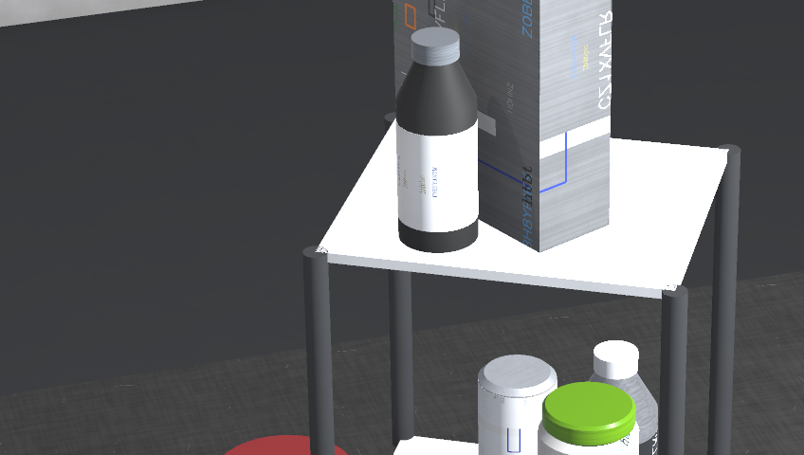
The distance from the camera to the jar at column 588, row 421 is 2.04 m.
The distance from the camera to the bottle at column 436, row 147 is 1.96 m.
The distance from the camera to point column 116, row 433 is 2.31 m.
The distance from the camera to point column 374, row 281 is 4.03 m.
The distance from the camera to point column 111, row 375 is 3.83 m.
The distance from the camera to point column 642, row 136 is 4.39 m.
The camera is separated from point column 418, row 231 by 1.99 m.
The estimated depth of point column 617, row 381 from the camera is 2.10 m.
